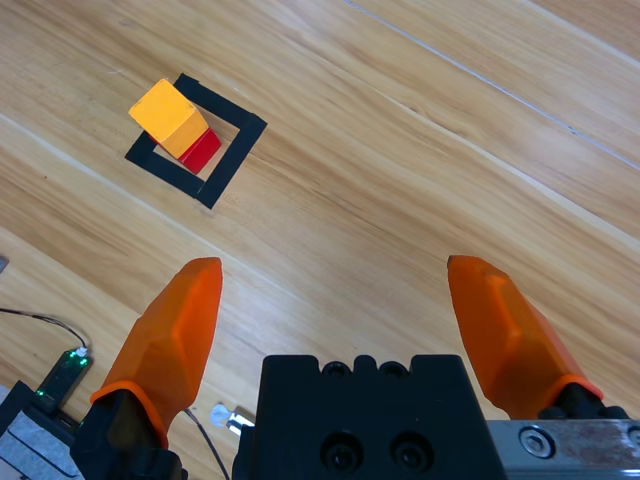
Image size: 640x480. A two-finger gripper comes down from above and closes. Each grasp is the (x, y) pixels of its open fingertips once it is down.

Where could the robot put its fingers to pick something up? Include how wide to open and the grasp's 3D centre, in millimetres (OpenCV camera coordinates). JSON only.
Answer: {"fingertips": [[132, 139], [222, 121]], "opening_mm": 77, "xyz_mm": [-121, -100, 332]}

